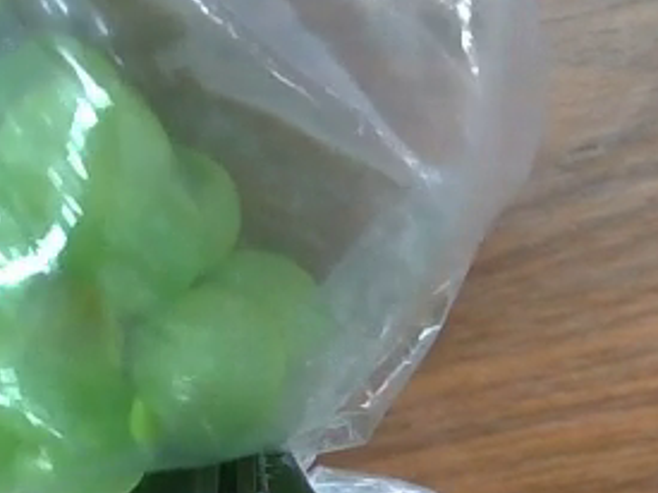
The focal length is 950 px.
Point (565, 271) closer than point (262, 92)? Reply YES or NO. -> NO
Work out how far point (195, 460) is from the camera's viewpoint. Don't use digits. -> four inches
Which one is closer up, point (56, 123) or point (403, 168)? -> point (56, 123)
how far away is point (228, 427) from the camera in this shot
Don't use digits. -> four inches
How far does point (575, 13) lie from the point of view of this shot? Don't use digits. -> five inches
